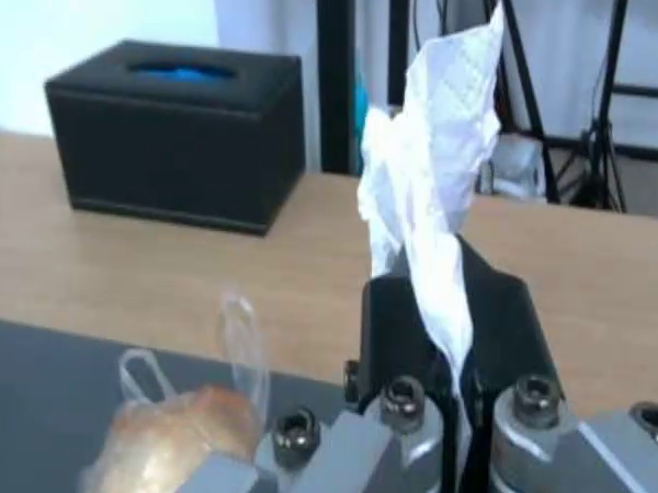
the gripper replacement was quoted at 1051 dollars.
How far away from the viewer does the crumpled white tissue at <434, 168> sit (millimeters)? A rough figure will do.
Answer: around 128 mm
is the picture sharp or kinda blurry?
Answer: it's a bit soft and blurry overall, especially toward the bottom left.
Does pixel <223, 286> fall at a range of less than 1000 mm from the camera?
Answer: yep
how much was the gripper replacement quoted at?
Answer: 1051 dollars
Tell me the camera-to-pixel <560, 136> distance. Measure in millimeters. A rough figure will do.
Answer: around 2663 mm
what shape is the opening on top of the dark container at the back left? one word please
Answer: oval
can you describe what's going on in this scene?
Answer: a robot gripper is holding a crumpled white tissue above a light wooden table. a black box with a slot in the top sits at the back left, and a clear plastic bag with something brownish inside is at the bottom left. behind the table there are some black stands or poles and a pale wall.
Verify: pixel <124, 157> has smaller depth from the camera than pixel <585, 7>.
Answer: yep
